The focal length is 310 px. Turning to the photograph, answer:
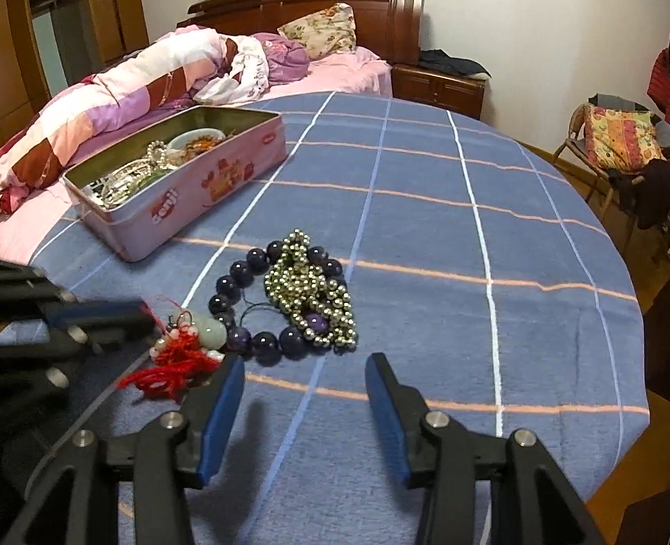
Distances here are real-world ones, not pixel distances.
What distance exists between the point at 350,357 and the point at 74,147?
106.3 cm

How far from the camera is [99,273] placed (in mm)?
182

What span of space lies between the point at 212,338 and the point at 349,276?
0.089 metres

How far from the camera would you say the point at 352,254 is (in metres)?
0.203

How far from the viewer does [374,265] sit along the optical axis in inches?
7.72

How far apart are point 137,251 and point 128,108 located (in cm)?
92.7

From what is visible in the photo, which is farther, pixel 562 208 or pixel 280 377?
pixel 562 208

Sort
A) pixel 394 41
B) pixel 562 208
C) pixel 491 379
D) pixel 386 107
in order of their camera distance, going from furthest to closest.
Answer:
pixel 394 41 > pixel 386 107 > pixel 562 208 > pixel 491 379

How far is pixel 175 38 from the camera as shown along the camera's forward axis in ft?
2.526

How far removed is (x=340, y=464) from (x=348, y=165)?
0.833 ft

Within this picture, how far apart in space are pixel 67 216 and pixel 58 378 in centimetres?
26.2

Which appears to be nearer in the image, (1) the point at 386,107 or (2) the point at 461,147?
(2) the point at 461,147

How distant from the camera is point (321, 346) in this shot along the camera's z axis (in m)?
0.157

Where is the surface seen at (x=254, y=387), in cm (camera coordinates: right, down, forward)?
(-3.8, 5.5, 13.8)

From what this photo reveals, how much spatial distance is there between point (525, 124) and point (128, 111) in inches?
85.69

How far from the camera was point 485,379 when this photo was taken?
0.136 metres

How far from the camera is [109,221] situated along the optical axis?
16.8 centimetres

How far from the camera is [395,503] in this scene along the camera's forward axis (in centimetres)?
9.5

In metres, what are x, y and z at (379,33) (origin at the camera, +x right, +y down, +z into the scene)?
(0.305, -1.402, 1.415)

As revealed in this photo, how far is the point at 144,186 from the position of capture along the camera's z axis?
0.780ft

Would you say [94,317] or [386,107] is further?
[386,107]

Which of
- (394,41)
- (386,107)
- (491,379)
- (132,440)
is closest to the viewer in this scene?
(132,440)

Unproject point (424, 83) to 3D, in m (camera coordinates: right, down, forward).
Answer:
(0.521, -1.034, 1.436)
